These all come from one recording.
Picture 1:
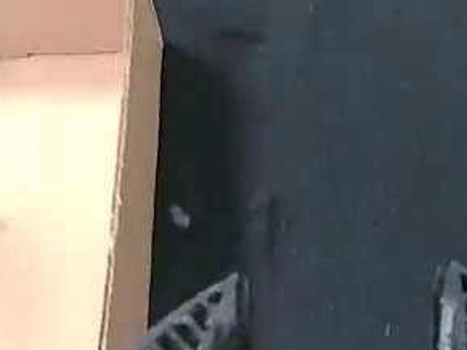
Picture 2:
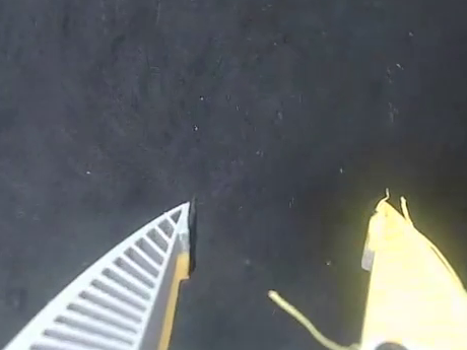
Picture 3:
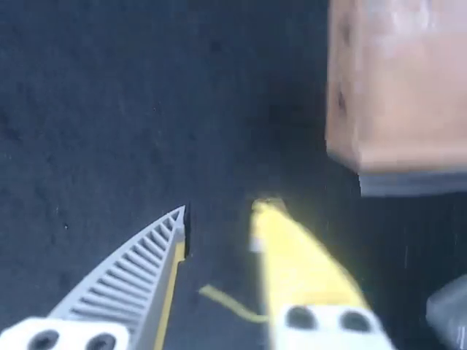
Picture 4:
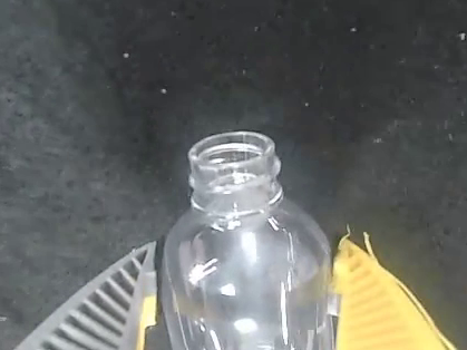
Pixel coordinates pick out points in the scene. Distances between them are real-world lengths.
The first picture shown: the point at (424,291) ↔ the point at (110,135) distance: 4.7 inches
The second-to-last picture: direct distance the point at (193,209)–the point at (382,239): 4.4 inches
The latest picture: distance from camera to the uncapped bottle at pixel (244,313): 4.4 inches
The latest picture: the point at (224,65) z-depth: 5.1 inches
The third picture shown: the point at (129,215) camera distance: 7.8 inches
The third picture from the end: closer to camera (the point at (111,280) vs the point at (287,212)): The point at (111,280)
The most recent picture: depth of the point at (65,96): 5.0 inches
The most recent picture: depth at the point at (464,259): 6.3 inches
